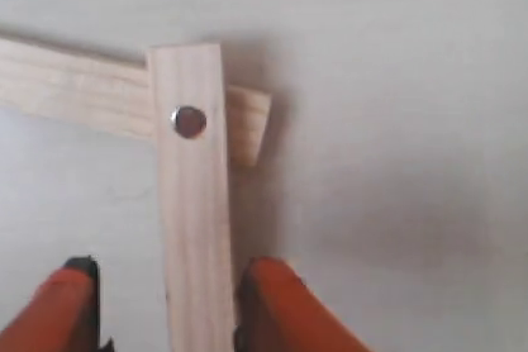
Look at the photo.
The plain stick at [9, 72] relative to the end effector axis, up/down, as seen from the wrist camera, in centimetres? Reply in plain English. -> To line the gripper up with the plain stick at [9, 72] in its own frame, it must move 3.2 cm up.
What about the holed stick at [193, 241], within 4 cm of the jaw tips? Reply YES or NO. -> YES
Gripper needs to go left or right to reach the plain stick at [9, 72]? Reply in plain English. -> Measured against the claw, the plain stick at [9, 72] lies left.
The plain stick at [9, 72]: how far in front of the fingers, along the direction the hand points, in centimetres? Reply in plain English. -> To be level with the plain stick at [9, 72], the gripper must still advance 5.3 cm.
